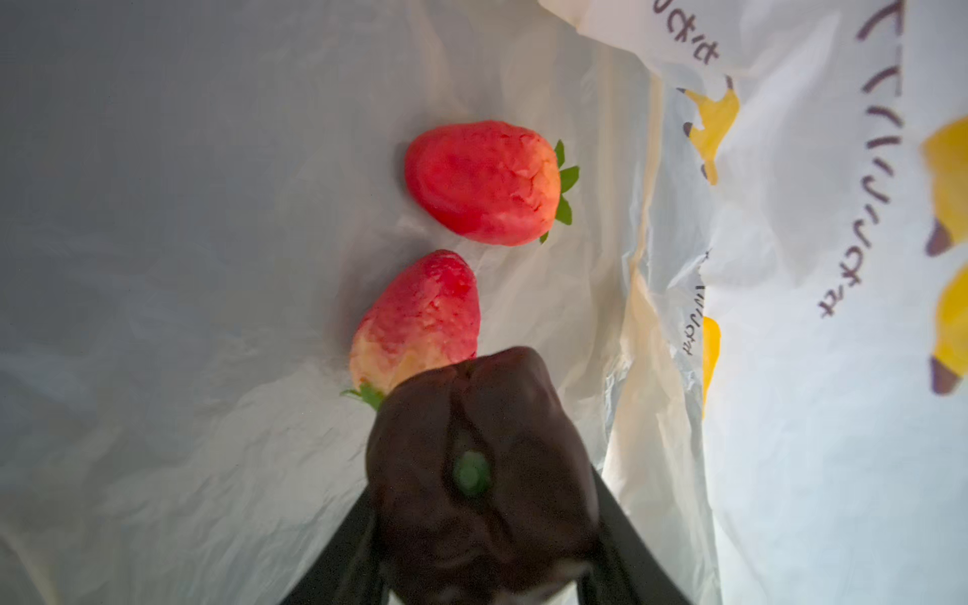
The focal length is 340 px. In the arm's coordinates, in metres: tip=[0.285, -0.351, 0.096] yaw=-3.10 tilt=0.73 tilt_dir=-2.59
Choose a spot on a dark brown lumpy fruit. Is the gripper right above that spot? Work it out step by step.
Dark brown lumpy fruit: at (482, 470)
Where the gripper would land: (481, 488)
Offset right in the image ≈ -0.012 m
Offset up in the image ≈ 0.018 m
Image right, in the arm's axes = (cos(yaw), sin(yaw)) = (cos(-3.10), sin(-3.10)) = (-0.999, -0.042)
Image up, in the arm's axes = (-sin(yaw), cos(yaw)) = (0.042, -0.999)
Move = offset right × image right + offset up × image up = -0.012 × (-0.999, -0.042) + 0.018 × (0.042, -0.999) = (0.013, -0.017) m
New position = tip + move = (0.285, -0.351) + (0.013, -0.017) = (0.298, -0.368) m
Distance to move = √(0.013² + (-0.017)²) = 0.021 m
Lined up (within 0.02 m)? 0.021 ≥ 0.02, so no
